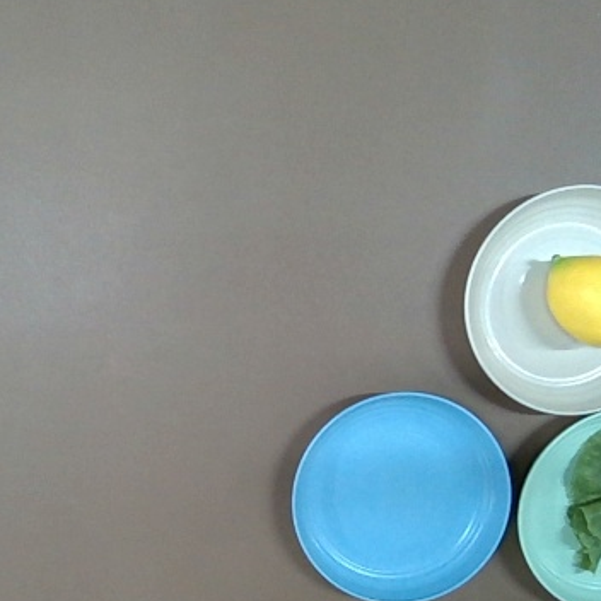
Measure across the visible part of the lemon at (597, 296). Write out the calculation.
Actual size ≈ 7.5 cm
Endpoints: (597, 255), (597, 345)
Size in pixels = 345 − 255 = 90 px
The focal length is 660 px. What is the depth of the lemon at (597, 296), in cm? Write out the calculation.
Distance = focal length × actual size / size in pixels = 660 × 7.5 / 90 = 55.0 cm
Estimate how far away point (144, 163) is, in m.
0.58
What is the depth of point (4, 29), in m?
0.57
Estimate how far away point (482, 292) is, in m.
0.58
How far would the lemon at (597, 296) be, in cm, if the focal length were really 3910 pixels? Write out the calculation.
Distance = focal length × actual size / size in pixels = 3910 × 7.5 / 90 = 325.8 cm
